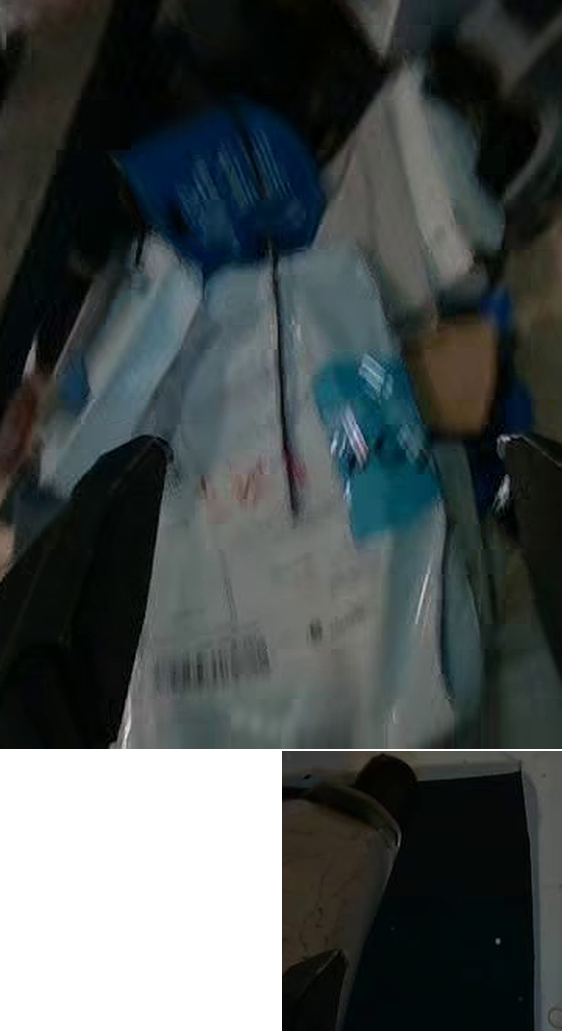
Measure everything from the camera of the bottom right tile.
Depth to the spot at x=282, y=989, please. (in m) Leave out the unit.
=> 0.090
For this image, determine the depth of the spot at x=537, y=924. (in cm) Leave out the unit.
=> 67.6
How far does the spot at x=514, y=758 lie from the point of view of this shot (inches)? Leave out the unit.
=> 24.8
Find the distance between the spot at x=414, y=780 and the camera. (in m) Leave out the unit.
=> 0.616
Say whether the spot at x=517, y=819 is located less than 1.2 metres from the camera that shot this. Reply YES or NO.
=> YES.
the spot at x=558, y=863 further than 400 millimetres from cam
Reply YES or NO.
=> YES.
